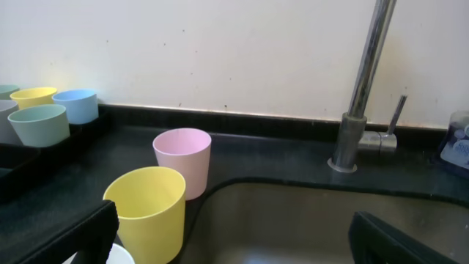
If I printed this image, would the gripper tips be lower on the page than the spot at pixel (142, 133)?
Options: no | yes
yes

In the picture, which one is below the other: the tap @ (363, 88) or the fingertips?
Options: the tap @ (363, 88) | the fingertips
the fingertips

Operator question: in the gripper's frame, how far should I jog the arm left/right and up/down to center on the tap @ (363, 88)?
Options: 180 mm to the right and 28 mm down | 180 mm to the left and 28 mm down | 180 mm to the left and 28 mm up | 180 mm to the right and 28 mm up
180 mm to the right and 28 mm down

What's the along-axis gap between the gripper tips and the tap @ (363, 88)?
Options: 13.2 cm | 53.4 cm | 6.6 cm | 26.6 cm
26.6 cm

